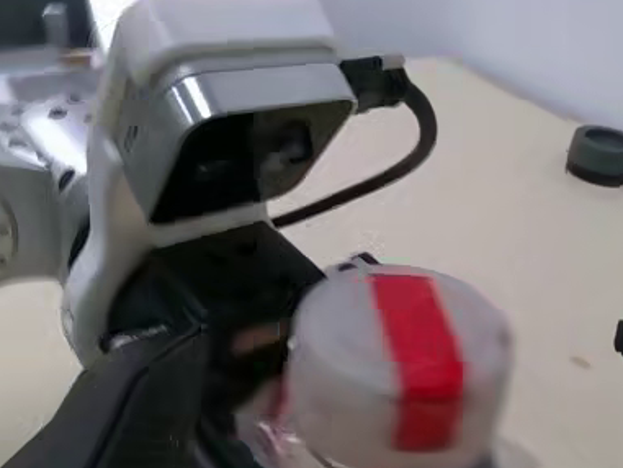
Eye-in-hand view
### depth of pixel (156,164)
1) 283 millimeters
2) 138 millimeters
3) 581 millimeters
2

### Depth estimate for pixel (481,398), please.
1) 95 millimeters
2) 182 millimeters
1

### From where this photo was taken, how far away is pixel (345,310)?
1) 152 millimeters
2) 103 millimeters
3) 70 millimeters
2

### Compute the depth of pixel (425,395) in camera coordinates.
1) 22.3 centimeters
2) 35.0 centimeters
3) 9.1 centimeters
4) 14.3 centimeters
3

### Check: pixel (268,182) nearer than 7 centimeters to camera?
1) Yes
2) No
2

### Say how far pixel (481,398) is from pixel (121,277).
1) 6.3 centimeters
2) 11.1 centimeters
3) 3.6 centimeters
2

